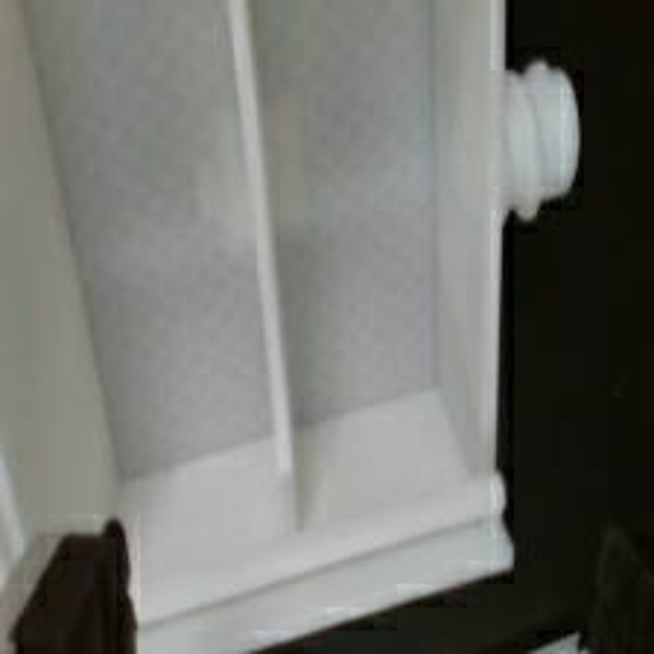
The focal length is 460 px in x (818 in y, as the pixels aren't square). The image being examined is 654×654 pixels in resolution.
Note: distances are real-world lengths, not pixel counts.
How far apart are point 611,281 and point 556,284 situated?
0.95 inches

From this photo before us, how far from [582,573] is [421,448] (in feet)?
0.369

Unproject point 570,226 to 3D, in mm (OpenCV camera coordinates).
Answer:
(91, -20, 177)

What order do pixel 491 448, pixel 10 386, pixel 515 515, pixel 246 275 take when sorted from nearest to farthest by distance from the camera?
pixel 10 386, pixel 491 448, pixel 246 275, pixel 515 515

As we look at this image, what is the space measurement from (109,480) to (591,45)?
0.191 m

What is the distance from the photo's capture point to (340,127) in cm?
15.4

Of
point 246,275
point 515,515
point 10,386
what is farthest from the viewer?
point 515,515

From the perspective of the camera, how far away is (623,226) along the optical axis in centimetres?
18.0

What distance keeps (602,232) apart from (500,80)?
9.0cm

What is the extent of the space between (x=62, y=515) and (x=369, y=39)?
12.2cm

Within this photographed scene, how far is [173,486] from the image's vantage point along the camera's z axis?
168mm

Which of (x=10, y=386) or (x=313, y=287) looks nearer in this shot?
(x=10, y=386)

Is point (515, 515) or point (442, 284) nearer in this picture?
point (442, 284)

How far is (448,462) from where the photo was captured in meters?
0.157

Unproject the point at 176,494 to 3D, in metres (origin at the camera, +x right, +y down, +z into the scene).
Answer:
(-0.055, 0.035, 0.165)

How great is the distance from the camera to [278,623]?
0.420 feet

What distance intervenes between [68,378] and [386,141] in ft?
0.360

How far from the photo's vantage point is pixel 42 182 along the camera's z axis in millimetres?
136

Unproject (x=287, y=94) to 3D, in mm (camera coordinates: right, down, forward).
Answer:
(-14, -41, 149)

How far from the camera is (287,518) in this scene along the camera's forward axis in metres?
0.142

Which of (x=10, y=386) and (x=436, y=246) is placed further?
(x=436, y=246)

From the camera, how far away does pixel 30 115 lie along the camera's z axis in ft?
0.432

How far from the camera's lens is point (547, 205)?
0.173m
